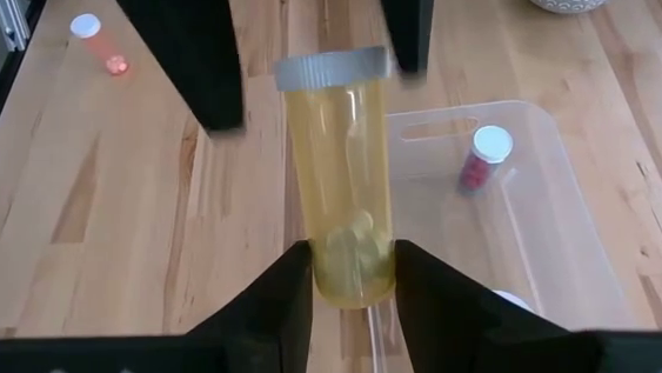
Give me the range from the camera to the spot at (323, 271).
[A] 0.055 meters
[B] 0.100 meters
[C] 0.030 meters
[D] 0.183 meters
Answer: [B] 0.100 meters
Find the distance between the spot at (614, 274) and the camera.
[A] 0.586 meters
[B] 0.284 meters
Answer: [B] 0.284 meters
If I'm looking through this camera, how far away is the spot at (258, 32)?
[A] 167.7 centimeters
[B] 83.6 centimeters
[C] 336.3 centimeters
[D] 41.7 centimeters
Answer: [D] 41.7 centimeters
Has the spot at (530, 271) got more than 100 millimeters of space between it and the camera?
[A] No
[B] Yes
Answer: [B] Yes
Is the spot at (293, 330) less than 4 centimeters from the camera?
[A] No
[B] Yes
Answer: [A] No
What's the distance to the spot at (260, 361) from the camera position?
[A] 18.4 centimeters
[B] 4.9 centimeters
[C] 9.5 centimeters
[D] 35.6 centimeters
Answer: [B] 4.9 centimeters
